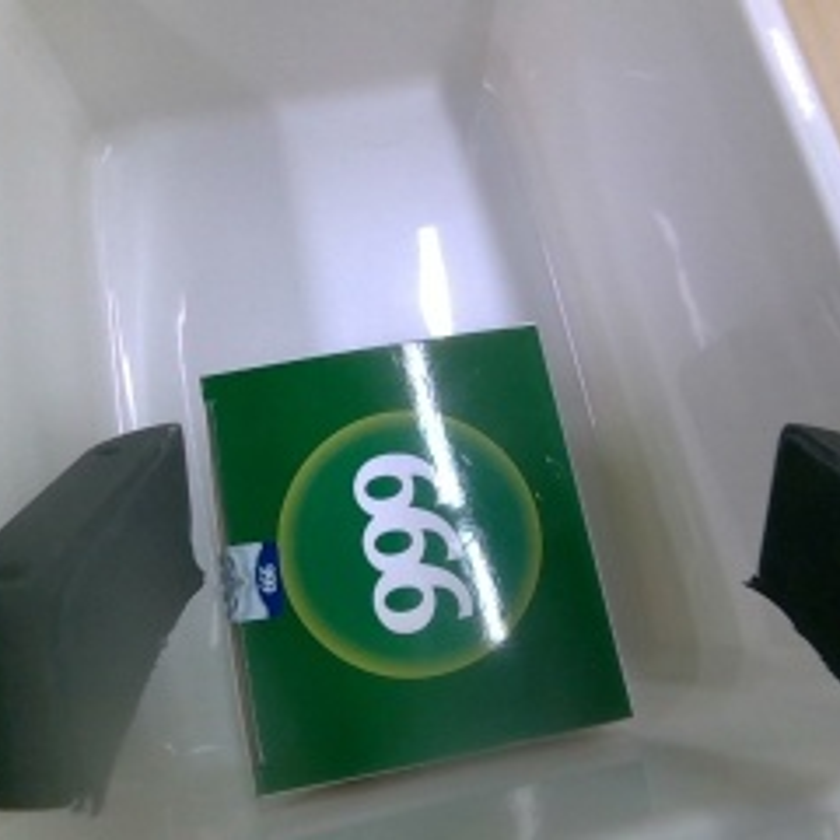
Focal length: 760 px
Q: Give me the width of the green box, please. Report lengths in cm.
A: About 7.3 centimeters.
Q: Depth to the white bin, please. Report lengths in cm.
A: About 26.2 centimeters.
